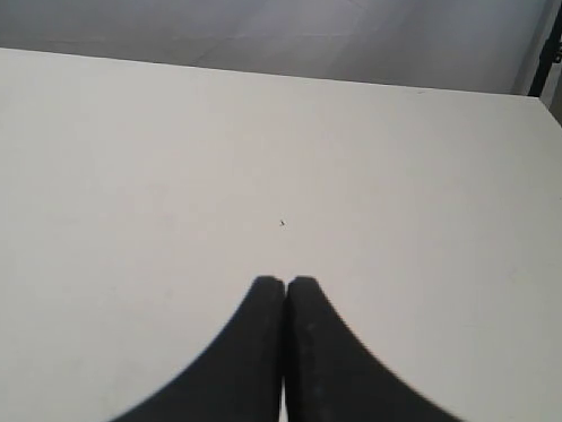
Seen from the camera, the surface at column 392, row 123 lies at a depth of 22.6 in.
The surface at column 508, row 157 is at a depth of 21.3 in.
Comparing the surface at column 199, row 148 and the surface at column 238, row 286, the smaller distance from the camera belongs to the surface at column 238, row 286.
The surface at column 57, row 164 appears at a camera distance of 17.9 in.
